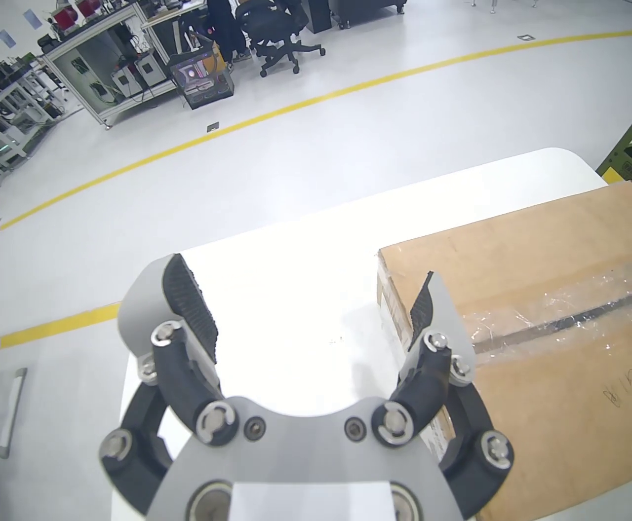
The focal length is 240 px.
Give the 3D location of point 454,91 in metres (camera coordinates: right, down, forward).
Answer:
(1.052, -1.234, 1.611)

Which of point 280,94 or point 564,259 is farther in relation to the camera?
point 280,94

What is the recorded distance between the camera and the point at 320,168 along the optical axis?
148.3 cm

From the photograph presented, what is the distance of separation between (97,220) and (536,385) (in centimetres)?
242.7

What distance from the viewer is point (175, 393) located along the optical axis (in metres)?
0.068

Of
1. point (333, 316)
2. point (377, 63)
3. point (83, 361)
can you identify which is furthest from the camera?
point (377, 63)

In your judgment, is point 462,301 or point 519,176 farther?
point 519,176

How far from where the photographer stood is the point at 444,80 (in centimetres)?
169.4

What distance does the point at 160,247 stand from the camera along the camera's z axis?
1450mm

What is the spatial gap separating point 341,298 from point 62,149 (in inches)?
157.35

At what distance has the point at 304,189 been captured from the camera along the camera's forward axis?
1428mm

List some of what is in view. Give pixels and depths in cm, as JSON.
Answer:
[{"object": "taped box", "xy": [544, 255], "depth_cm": 21.8}]

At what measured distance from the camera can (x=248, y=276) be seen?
484 millimetres

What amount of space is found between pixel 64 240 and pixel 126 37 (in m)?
2.315

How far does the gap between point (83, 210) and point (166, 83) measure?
1581 millimetres

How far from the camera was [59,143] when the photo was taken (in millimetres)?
2752

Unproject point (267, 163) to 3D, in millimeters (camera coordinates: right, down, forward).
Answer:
(-274, -687, 1619)

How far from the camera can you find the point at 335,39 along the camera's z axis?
8.054 ft
